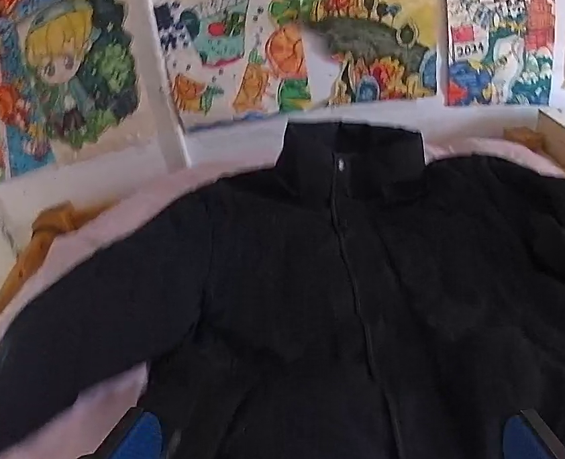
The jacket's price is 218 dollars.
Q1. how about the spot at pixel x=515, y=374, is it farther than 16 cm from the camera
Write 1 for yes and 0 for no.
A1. 1

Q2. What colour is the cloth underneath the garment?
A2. The cloth underneath is pale pink.

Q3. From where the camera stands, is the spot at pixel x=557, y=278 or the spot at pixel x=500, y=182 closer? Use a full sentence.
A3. Between the spot at pixel x=557, y=278 and the spot at pixel x=500, y=182, the lens is nearest to the spot at pixel x=557, y=278.

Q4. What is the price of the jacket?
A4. The jacket's price is 218 dollars.

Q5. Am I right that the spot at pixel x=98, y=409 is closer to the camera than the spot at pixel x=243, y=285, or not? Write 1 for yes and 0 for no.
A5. 1

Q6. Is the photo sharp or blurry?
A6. Somewhat blurry

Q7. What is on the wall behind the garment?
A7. Several colourful drawings are on the wall behind it.

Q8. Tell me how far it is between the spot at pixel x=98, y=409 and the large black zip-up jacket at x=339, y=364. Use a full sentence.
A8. The distance separating the spot at pixel x=98, y=409 and the large black zip-up jacket at x=339, y=364 is roughly 25.6 cm.

